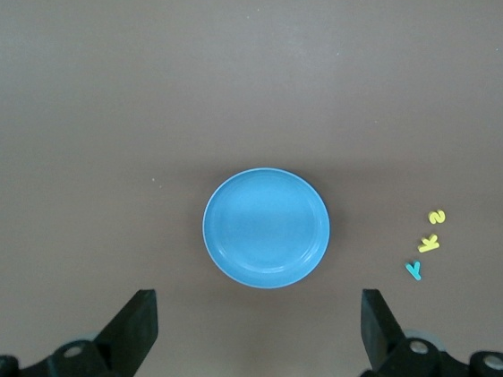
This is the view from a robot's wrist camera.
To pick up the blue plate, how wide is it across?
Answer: The blue plate: about 0.20 meters.
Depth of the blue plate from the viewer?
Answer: The depth is 0.56 meters.
